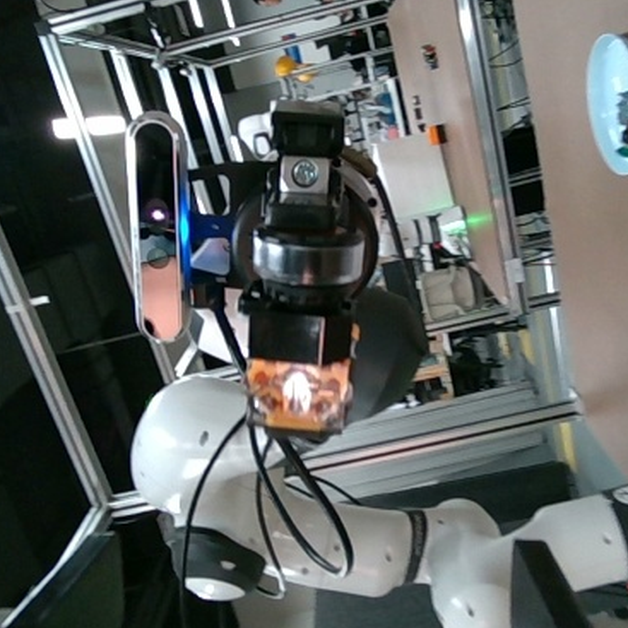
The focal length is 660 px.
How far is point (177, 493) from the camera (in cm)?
69.6
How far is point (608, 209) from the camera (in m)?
1.046
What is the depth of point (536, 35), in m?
1.202
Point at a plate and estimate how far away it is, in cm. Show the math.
Pixel: (613, 74)
Opposite edges: (611, 34), (621, 176)
Apparent size = sqrt((621 - 611)^2 + (176 - 34)^2) = 142 px
Physical size: about 18.4 cm
Depth = focal length * physical size / apparent size = 660 * 18.4 / 142 = 85.5 cm
